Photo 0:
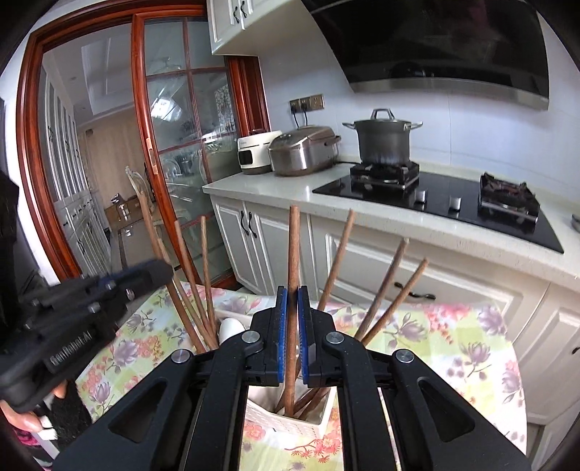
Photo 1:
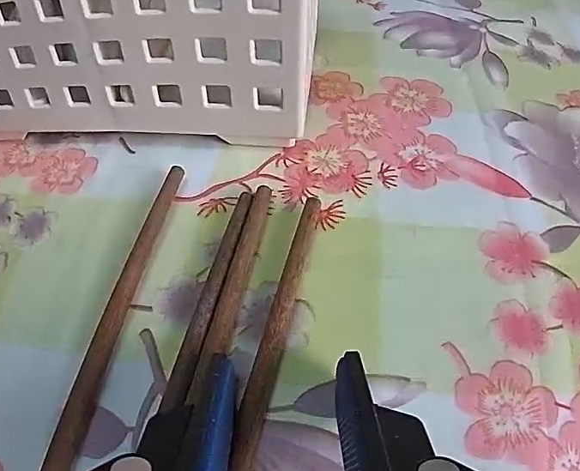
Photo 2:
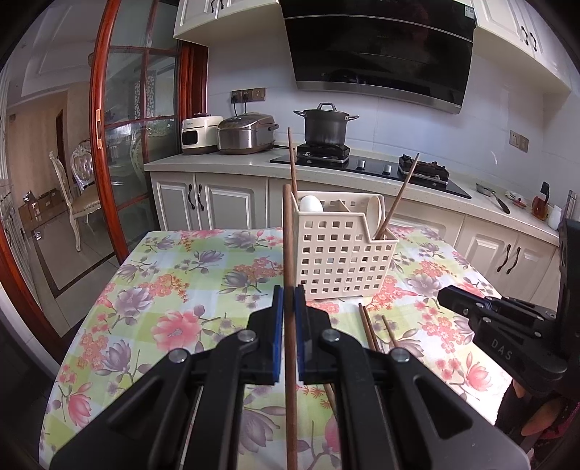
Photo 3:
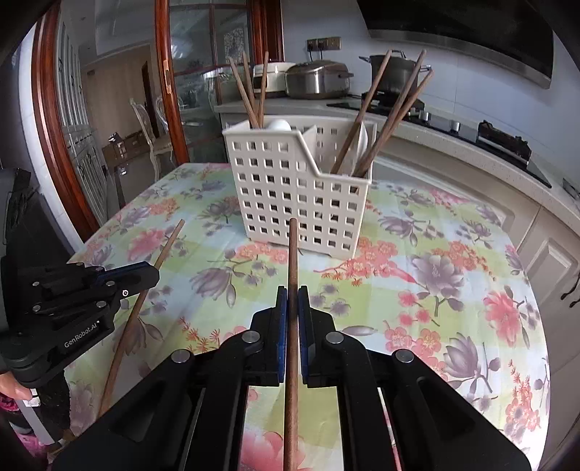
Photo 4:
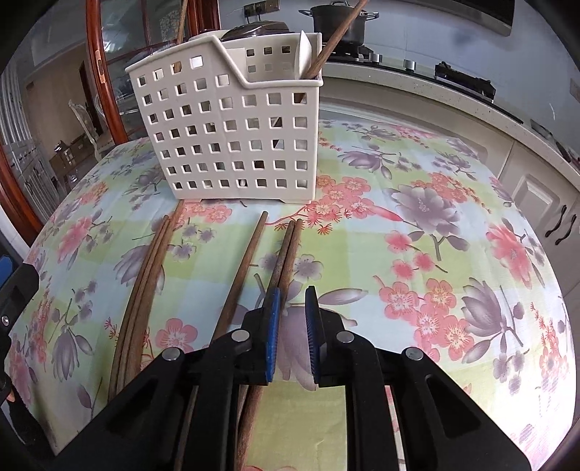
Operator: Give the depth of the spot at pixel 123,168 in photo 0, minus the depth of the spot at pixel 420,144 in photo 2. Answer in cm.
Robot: 315.0 cm
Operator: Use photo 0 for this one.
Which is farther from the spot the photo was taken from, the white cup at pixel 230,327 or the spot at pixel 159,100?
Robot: the spot at pixel 159,100
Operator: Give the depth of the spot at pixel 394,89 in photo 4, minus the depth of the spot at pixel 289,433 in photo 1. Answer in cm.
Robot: 28.0 cm
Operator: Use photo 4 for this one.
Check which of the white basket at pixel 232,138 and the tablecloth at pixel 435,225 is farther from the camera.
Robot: the tablecloth
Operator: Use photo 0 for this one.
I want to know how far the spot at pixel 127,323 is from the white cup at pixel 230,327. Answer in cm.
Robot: about 40.6 cm
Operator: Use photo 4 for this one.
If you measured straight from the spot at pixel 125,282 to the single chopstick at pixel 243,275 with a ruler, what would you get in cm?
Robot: about 10.7 cm
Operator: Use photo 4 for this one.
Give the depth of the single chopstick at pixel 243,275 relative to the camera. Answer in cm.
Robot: about 14.8 cm
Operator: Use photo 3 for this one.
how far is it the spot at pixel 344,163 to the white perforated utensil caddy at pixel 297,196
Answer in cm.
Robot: about 8.3 cm
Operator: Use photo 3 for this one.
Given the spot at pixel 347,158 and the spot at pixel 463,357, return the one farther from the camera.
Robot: the spot at pixel 347,158
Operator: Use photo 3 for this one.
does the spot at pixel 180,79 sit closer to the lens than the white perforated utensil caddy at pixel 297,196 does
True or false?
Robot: false
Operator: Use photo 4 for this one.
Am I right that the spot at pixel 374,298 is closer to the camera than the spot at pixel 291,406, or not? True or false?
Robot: false
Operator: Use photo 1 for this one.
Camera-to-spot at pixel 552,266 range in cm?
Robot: about 15.3 cm
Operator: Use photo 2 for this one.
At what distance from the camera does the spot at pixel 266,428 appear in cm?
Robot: about 16.1 cm
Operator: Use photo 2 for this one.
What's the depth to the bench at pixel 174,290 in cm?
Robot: about 33.4 cm
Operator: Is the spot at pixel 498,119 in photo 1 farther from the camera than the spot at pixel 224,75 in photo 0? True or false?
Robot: false
